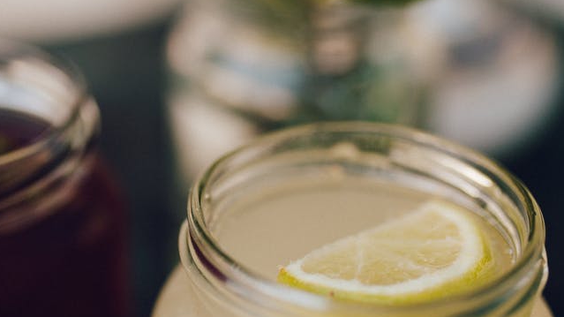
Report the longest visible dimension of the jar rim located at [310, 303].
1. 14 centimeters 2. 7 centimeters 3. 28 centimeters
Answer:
2
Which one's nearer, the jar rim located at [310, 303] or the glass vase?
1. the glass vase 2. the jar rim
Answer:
2
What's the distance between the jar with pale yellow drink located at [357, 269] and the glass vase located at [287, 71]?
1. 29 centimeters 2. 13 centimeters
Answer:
2
